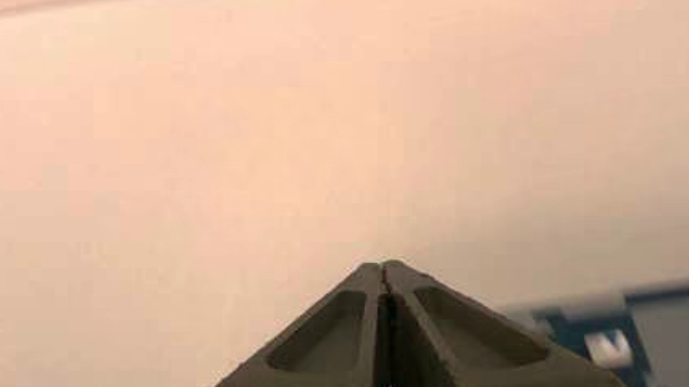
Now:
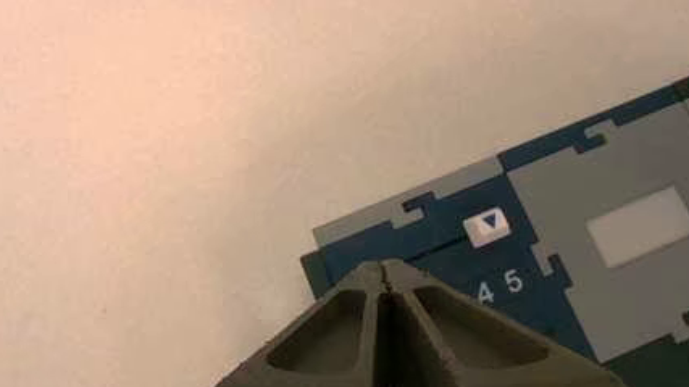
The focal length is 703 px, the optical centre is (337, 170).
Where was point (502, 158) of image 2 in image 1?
[626, 293]
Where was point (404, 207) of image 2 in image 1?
[533, 315]
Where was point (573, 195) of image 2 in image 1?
[688, 342]
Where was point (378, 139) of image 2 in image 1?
[500, 270]
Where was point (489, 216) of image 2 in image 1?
[611, 340]
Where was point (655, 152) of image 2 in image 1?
out of view
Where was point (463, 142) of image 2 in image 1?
[577, 291]
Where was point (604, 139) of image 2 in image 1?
out of view
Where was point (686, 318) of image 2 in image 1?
out of view
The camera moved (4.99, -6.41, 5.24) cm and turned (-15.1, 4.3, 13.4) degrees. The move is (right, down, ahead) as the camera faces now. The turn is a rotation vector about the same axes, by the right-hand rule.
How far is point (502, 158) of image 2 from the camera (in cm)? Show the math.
Same point in image 1: (626, 293)
Lens distortion: small
Corrected for the turn = (626, 293) rotated by (15.1, -4.3, -13.4) degrees = (565, 45)
Parallax in y = 45 - 158 = -113 px
Pixels from centre = 45 - 170 = -125 px
Depth = (focal length × move down - pixels from centre × move ahead) / parallax = (703 × (-6.41) - (-125) × 5.24) / (-113) = (-4506.23 - (-655)) / (-113) = -3851.23 / (-113) = 34.1 cm
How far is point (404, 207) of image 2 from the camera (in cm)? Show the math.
Same point in image 1: (533, 315)
Lens distortion: small
Corrected for the turn = (533, 315) rotated by (15.1, -4.3, -13.4) degrees = (482, 87)
Parallax in y = 87 - 207 = -120 px
Pixels from centre = 87 - 170 = -83 px
Depth = (focal length × move down - pixels from centre × move ahead) / parallax = (703 × (-6.41) - (-83) × 5.24) / (-120) = (-4506.23 - (-434.92)) / (-120) = -4071.31 / (-120) = 33.9 cm
